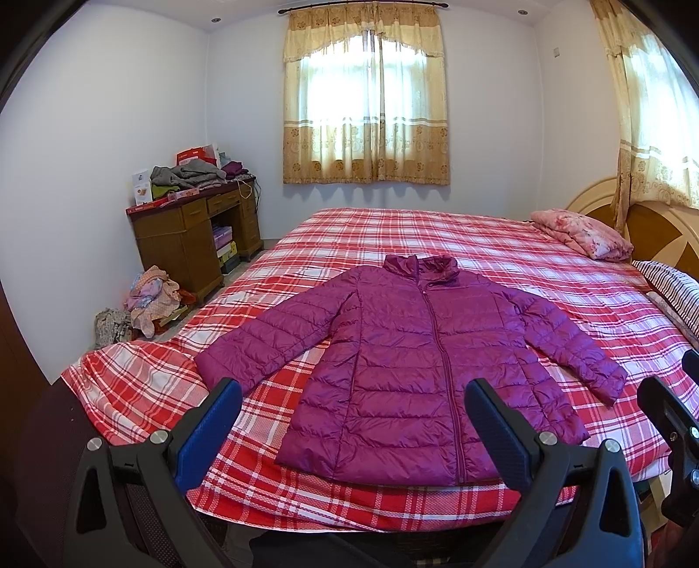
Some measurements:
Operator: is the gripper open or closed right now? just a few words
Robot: it's open
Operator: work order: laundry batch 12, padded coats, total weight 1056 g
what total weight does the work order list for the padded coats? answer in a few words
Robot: 1056 g
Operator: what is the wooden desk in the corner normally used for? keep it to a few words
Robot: working or writing at
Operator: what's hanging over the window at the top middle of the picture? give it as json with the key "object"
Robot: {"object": "curtains"}
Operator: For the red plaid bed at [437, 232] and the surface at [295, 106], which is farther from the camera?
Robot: The surface at [295, 106].
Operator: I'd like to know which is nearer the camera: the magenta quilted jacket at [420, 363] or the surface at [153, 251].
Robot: The magenta quilted jacket at [420, 363].
